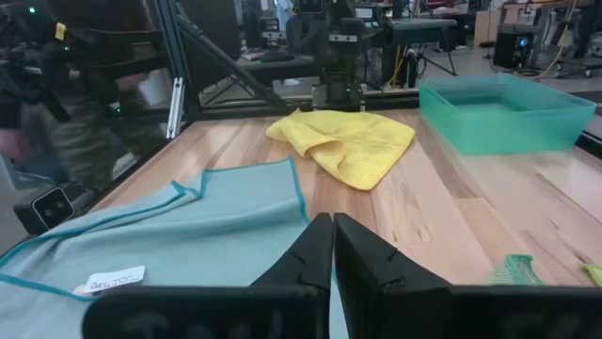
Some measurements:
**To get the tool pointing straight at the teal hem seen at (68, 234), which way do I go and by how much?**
11.3 in left, then 5.5 in down.

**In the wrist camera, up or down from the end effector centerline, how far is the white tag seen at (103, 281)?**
6.0 in down.

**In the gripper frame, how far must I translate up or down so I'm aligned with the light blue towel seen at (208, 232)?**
5.4 in down.

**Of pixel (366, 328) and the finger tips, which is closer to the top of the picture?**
The finger tips.

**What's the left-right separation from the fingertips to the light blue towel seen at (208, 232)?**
4.8 in left.

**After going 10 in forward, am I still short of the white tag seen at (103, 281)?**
No.

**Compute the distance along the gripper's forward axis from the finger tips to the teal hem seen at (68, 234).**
~8.4 in.

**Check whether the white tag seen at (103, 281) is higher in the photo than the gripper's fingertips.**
No.

